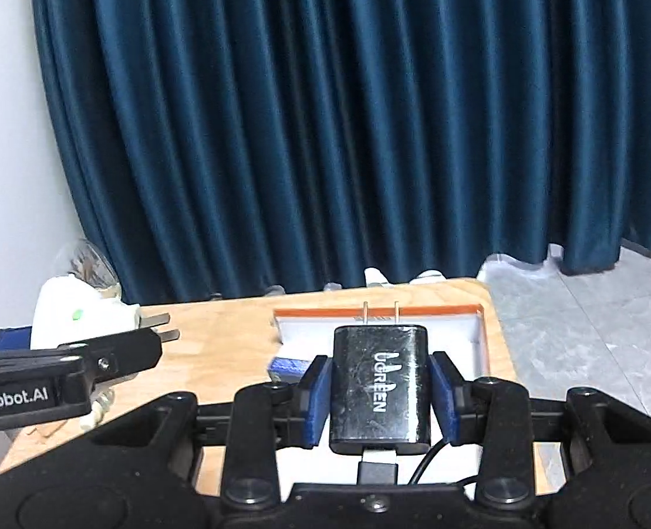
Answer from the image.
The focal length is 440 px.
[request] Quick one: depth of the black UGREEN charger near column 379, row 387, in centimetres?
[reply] 12.1
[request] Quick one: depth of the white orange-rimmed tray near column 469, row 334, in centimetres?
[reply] 42.4
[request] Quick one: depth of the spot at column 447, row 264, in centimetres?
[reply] 112.9
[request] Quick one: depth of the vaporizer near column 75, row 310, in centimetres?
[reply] 18.1
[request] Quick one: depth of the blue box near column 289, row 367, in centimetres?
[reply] 36.6
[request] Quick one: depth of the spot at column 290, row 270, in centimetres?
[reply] 116.1
